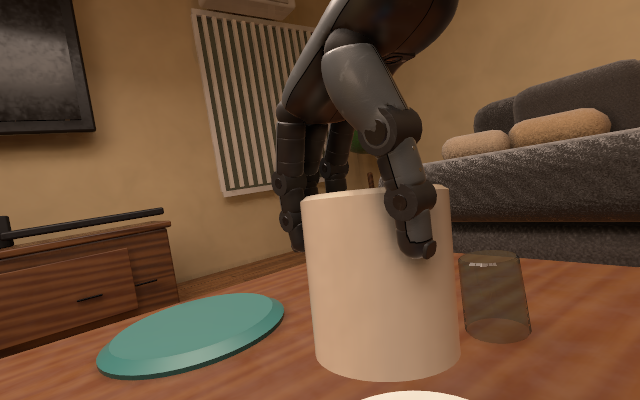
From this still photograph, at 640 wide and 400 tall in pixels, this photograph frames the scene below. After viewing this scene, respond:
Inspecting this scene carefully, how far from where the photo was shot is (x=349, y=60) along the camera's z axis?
6.38 inches

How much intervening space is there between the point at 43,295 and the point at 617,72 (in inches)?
122.86

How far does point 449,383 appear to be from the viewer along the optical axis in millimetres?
363

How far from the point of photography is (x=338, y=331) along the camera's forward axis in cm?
18.8

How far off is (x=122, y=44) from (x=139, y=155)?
88.6 centimetres

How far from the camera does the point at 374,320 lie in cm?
17.8

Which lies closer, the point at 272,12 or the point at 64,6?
the point at 64,6

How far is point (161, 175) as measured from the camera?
291.1cm

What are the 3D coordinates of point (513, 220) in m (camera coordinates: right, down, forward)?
(0.774, 0.082, 1.407)

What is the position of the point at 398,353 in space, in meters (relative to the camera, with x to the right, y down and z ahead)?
(0.039, 0.077, 0.177)

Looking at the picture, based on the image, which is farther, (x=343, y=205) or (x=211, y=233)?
(x=211, y=233)

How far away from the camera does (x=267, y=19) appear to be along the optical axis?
3.568m

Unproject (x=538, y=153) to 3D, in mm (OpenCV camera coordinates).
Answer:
(795, -169, 1280)

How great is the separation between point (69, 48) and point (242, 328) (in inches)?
108.30

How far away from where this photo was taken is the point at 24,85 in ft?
7.372

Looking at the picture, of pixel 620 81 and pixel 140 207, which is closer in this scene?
pixel 620 81

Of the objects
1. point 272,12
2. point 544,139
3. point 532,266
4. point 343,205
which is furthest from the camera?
point 272,12

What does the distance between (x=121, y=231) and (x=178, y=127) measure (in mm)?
1272

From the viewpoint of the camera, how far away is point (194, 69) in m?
3.114

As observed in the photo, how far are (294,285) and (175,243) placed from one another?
2430mm

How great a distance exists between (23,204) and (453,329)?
3.037 m

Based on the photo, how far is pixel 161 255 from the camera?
2.159m

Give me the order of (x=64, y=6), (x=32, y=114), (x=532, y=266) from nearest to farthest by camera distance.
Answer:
1. (x=532, y=266)
2. (x=32, y=114)
3. (x=64, y=6)
